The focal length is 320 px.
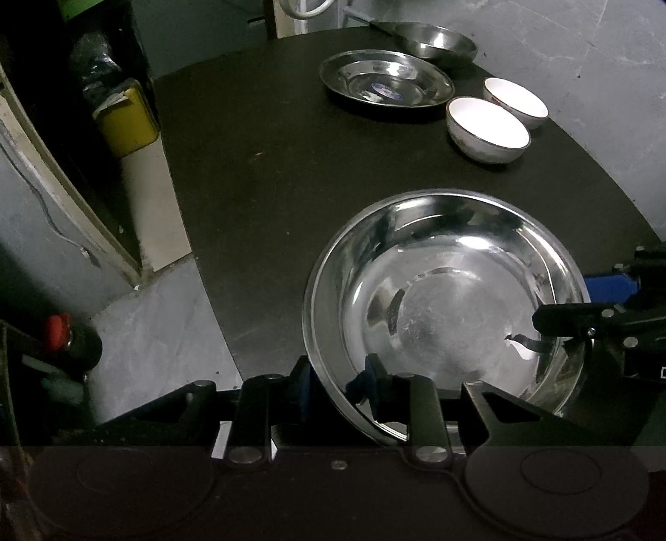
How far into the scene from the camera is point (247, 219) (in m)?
0.245

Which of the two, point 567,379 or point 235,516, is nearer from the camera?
point 235,516

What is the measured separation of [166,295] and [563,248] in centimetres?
115.7

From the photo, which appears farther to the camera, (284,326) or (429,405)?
(284,326)

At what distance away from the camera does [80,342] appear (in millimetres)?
820

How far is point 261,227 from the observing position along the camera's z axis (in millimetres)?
241

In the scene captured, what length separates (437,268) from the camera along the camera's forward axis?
20.2cm

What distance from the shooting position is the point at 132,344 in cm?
94.4

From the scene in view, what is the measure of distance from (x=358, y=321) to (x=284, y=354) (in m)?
0.050

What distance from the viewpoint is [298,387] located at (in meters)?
0.104

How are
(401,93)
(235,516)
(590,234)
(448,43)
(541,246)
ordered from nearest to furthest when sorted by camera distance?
(235,516) < (541,246) < (590,234) < (401,93) < (448,43)

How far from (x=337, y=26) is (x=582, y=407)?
0.924m

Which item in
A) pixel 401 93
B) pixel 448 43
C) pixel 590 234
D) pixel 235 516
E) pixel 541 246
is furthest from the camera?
pixel 448 43

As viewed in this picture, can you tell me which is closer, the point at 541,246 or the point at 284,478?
the point at 284,478

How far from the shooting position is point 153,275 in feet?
3.532

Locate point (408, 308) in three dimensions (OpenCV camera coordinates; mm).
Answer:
(46, 23, 192)

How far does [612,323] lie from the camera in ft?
0.336

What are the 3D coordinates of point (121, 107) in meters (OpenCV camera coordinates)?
(-1.016, -0.799, 1.142)

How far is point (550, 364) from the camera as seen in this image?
15.0cm

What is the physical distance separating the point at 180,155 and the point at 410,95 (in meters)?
0.273

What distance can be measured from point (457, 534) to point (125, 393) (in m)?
1.155

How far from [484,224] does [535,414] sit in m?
0.157

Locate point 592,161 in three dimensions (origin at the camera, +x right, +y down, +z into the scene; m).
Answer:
(0.352, -0.156, 0.309)
